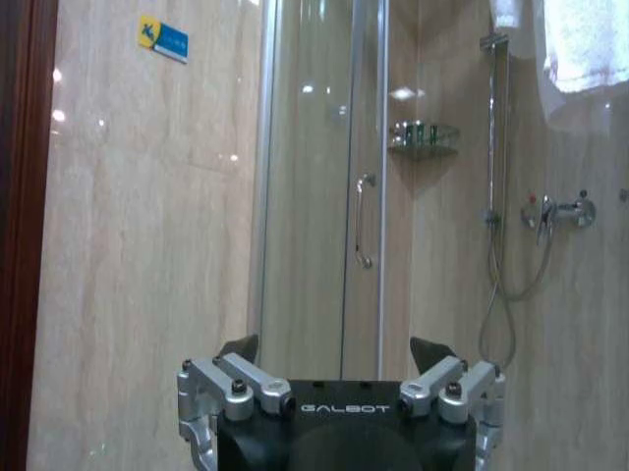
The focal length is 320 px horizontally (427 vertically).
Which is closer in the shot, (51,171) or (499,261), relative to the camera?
(51,171)

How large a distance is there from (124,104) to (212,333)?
0.51 meters

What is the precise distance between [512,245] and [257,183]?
3.219 feet

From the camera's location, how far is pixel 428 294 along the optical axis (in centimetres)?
147.8

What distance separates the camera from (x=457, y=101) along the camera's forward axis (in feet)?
4.75

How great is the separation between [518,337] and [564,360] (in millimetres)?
146

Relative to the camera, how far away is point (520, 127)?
1.24 meters

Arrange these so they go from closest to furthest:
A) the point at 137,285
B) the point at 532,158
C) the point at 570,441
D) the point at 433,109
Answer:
1. the point at 137,285
2. the point at 570,441
3. the point at 532,158
4. the point at 433,109

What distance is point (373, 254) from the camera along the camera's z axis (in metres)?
0.70

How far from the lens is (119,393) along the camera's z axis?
30.72 inches

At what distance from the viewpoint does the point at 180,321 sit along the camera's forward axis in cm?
87.1

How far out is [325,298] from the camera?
764 mm

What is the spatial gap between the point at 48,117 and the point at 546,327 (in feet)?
5.01

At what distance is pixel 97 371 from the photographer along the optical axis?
753mm

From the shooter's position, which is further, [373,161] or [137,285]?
[137,285]

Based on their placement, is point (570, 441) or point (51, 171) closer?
point (51, 171)

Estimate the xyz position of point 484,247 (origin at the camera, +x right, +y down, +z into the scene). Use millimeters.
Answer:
(671, 35, 1305)

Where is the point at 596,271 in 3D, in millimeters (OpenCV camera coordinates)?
(904, 87, 1042)

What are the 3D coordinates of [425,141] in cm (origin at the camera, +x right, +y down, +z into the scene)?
(48.0, -32.6, 146.3)

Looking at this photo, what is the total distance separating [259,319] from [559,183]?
110.0 centimetres

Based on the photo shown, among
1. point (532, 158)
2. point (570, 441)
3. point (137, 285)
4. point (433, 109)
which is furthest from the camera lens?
point (433, 109)

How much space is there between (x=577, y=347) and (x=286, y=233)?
3.315 ft

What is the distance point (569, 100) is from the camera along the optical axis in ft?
1.71
